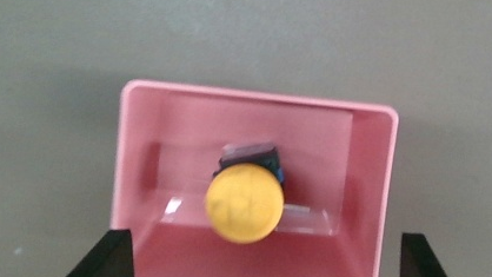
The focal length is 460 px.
1. Which do the jaws come closer to, the pink bin at (319, 256) or the yellow button at (244, 195)?
A. the yellow button
B. the pink bin
A.
